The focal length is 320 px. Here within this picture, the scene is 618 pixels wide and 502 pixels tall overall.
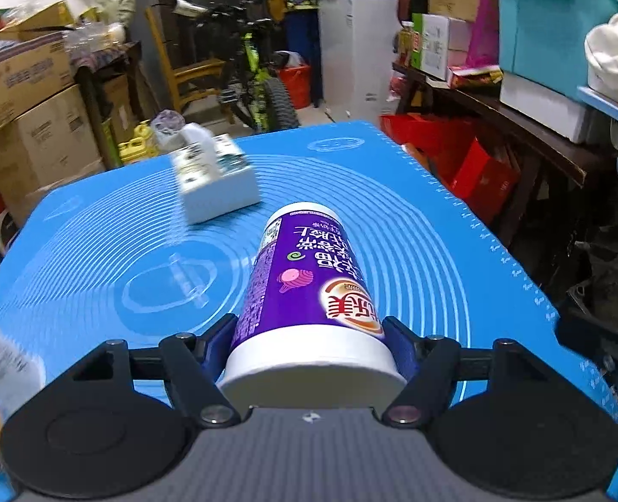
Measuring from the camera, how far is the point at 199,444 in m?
0.049

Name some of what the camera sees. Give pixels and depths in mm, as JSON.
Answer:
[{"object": "white tissue box", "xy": [212, 179], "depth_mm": 338}, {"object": "blue mat", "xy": [97, 238], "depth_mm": 359}]

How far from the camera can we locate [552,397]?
5.2 centimetres

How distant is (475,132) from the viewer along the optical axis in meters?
0.887

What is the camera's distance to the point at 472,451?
0.144 ft

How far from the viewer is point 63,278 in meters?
0.305

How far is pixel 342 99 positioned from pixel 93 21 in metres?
1.540

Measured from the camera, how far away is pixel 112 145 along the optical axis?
121.0 centimetres

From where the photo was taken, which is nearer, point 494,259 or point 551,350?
point 551,350

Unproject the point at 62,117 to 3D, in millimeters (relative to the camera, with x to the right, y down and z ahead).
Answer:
(-874, -464, 806)

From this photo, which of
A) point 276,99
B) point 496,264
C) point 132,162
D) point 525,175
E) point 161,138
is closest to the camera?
point 496,264

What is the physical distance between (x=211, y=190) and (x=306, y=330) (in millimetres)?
278

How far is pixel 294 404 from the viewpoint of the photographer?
0.096 metres

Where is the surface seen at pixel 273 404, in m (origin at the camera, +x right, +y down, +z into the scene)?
(-0.012, 0.051, 0.097)

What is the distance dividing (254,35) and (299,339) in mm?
1060

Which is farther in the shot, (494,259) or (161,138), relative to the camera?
(161,138)

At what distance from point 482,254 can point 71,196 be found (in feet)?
2.122

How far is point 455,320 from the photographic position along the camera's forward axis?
0.237 meters
